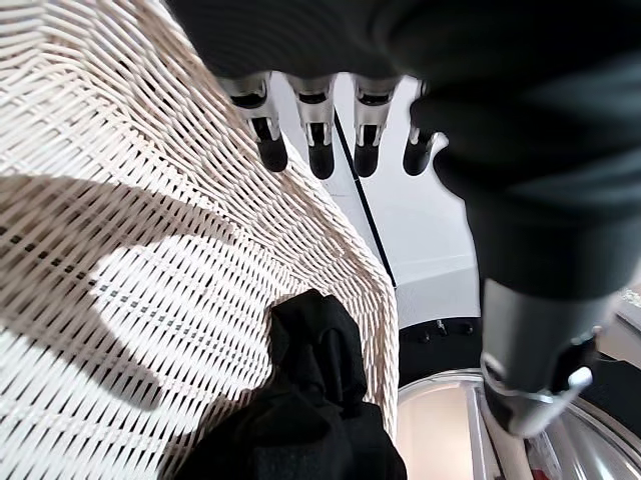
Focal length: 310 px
**Question:** Looking at this photo, what's the depth of the surface at [46, 336]?
**Answer:** Approx. 5.4 inches

**Question:** Find the depth of the surface at [389, 232].
**Answer:** Approx. 60.7 inches

**Question:** Is the surface at [148, 301] less than 17 inches out from the lens? Answer yes or no.
**Answer:** Yes

**Question:** Check if the surface at [30, 18] is closer to camera than the surface at [135, 52]. Answer yes or no.
**Answer:** Yes

